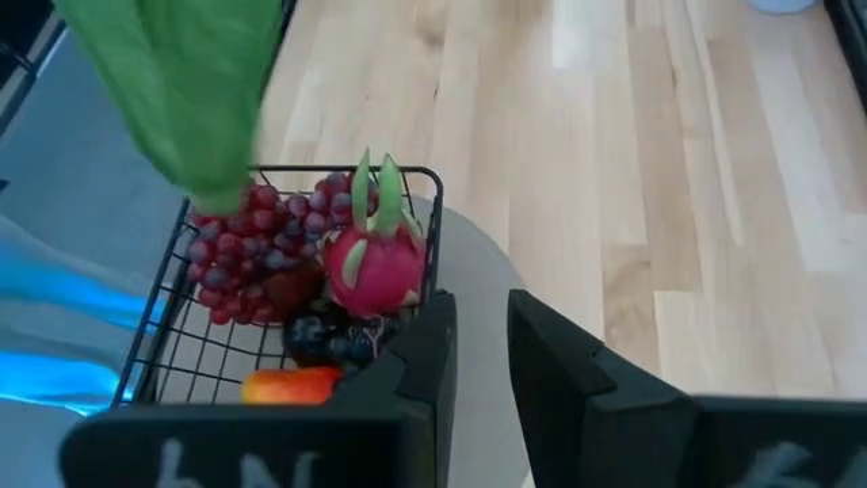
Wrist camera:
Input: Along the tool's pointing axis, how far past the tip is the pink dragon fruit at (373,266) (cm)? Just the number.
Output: 22.4
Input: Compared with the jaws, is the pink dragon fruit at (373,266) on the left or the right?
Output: left
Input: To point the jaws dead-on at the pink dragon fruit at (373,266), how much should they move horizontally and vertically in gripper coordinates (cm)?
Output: 5.7 to the left, then 8.5 down
